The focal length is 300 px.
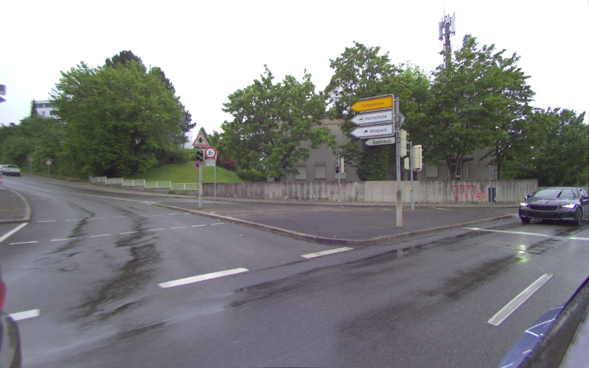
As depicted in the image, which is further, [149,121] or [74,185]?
[149,121]

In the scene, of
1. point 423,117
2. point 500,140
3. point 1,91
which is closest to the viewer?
point 1,91

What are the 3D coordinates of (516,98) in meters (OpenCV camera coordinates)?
(19.74, -6.87, 26.65)

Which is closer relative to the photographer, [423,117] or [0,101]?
[0,101]

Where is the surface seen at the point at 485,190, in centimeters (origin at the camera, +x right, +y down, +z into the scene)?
(1661, 85, 2601)

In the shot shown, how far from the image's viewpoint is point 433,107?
25843mm

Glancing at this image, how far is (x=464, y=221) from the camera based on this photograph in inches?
455

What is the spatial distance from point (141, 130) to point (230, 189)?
18857 millimetres

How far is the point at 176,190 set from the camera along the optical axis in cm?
2935

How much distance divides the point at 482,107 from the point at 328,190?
14.6 m

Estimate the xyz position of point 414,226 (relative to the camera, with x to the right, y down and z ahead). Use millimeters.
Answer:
(3977, 1430, 9798)

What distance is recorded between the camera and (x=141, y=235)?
8400 mm

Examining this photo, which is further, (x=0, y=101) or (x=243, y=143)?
(x=243, y=143)

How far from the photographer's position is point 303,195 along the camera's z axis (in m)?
25.7

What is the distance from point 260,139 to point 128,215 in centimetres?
1788

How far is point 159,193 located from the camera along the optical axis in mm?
29381

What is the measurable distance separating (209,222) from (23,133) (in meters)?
74.4

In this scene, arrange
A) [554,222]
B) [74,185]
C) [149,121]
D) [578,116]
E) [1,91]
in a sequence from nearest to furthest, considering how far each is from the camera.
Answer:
1. [1,91]
2. [554,222]
3. [74,185]
4. [149,121]
5. [578,116]

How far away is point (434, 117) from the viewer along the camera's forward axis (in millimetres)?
32290

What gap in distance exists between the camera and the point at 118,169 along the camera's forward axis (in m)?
38.8

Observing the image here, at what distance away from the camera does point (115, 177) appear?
41222 millimetres

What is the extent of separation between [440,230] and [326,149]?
25245 millimetres

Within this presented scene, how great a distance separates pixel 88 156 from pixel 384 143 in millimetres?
34275
